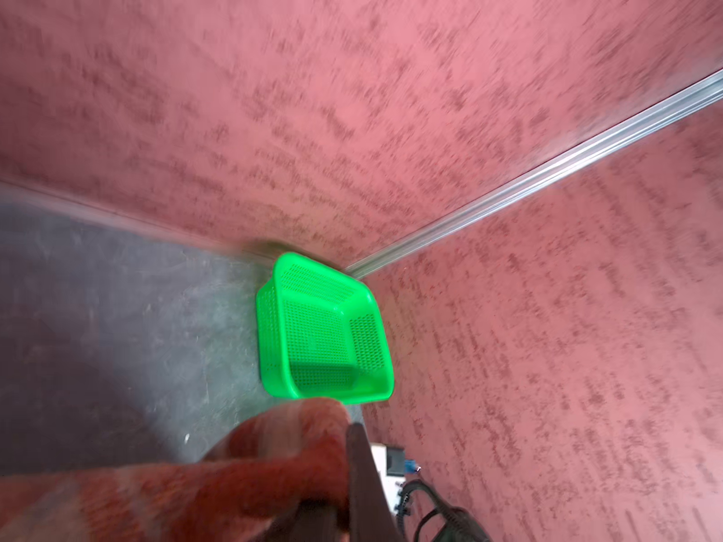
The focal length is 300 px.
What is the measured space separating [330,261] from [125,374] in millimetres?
516

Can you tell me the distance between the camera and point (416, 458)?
74.4 cm

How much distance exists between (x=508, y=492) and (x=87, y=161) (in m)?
0.883

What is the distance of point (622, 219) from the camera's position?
0.623m

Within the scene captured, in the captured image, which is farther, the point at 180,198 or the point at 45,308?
the point at 180,198

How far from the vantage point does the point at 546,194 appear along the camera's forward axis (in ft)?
2.274

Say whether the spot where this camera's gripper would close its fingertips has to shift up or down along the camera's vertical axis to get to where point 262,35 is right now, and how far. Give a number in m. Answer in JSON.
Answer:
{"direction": "up", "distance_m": 0.258}

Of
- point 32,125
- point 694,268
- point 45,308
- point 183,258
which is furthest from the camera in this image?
point 694,268

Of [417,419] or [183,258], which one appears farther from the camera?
[417,419]

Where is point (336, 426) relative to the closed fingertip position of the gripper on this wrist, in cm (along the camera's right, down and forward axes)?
(-0.1, -0.5, 0.1)

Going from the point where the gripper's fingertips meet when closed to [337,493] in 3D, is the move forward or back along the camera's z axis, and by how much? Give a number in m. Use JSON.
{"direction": "back", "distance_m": 0.024}

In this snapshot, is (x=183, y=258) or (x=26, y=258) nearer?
(x=26, y=258)

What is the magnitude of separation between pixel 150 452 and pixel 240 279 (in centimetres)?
29.5

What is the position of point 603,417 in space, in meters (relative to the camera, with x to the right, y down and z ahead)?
(0.442, 0.252, 0.592)

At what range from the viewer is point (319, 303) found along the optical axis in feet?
2.481

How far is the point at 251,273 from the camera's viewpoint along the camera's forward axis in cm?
60.8

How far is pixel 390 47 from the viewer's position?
328 millimetres

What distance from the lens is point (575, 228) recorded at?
65.9 cm

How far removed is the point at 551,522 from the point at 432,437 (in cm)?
24.6

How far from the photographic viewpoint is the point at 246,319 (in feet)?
1.819

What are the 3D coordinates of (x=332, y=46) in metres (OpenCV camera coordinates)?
(-0.031, -0.214, 0.308)

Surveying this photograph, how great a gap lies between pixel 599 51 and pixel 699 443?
0.590m

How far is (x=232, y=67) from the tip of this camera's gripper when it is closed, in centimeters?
33.9

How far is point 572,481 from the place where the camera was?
0.599m

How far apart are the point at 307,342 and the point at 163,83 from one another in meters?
0.507

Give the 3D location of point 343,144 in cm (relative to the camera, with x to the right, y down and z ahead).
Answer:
(-2.8, -17.0, 43.7)

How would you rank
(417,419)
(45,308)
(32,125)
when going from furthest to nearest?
(417,419), (45,308), (32,125)
